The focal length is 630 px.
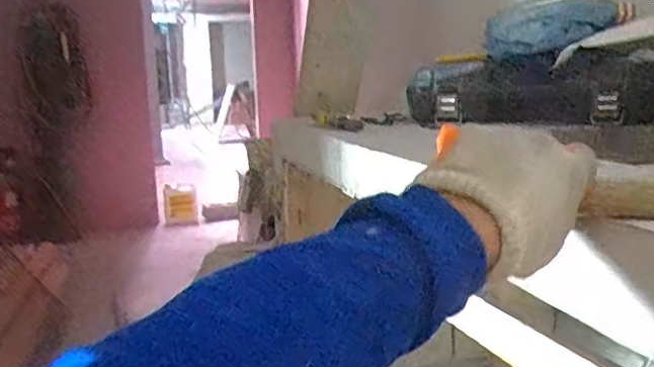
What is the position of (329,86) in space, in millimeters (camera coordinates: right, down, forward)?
(6, -219, 1416)

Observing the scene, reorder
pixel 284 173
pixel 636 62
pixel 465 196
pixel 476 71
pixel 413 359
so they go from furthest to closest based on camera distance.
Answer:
pixel 413 359, pixel 284 173, pixel 476 71, pixel 636 62, pixel 465 196

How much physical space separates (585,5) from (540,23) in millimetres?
78

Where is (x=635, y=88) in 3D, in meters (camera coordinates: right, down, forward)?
(0.503, -0.155, 1.026)

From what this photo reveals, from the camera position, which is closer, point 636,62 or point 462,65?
point 636,62

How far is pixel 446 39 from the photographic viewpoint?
2.227 meters

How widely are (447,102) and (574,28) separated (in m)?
0.239

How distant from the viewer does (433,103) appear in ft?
3.737

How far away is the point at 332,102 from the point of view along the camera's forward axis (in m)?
1.440

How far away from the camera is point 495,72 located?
3.655ft

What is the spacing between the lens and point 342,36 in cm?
140.3

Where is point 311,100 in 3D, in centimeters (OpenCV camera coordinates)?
(-3.5, -18.4, 139.6)

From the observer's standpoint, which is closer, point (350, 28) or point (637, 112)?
point (637, 112)

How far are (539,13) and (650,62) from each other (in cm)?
19.2

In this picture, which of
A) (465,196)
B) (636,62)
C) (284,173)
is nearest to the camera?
(465,196)

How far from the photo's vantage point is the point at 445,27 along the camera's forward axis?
2.224 m

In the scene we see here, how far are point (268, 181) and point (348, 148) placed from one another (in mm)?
858

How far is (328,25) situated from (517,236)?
43.48 inches

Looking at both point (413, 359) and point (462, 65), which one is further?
point (413, 359)

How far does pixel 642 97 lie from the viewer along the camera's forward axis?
1.026m

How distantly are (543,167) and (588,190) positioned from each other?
0.184 feet

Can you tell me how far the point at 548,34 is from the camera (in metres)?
1.050

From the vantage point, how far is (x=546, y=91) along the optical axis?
3.503 feet
